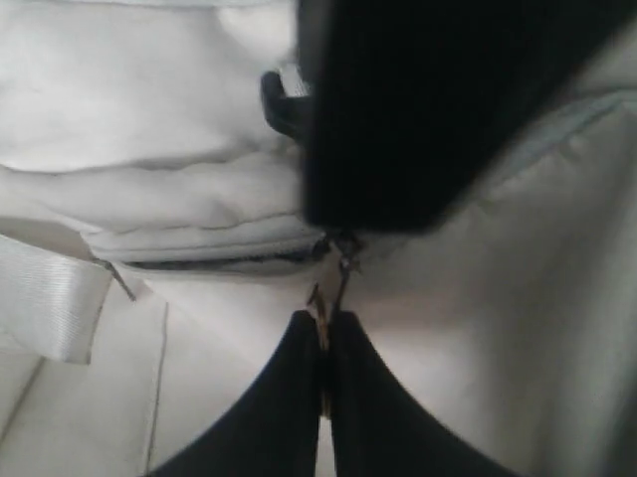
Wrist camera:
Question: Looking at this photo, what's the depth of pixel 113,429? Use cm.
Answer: 22.2 centimetres.

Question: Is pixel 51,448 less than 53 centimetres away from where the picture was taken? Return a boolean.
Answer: True

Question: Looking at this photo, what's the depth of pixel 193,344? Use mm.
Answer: 234 millimetres.

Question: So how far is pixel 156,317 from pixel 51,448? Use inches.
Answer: 2.8 inches.

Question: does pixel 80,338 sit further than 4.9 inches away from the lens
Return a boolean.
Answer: True

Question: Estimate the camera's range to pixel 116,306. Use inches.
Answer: 9.5 inches.

